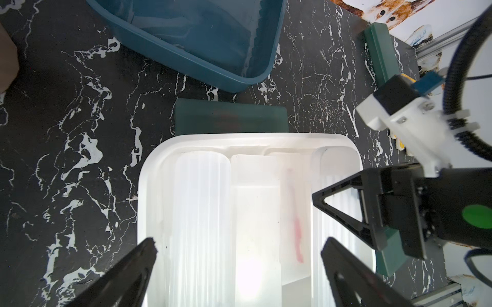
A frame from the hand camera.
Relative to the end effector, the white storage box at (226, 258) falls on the left.
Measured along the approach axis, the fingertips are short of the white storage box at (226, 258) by 7.4 centimetres.
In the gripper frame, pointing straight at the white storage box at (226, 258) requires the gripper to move down.
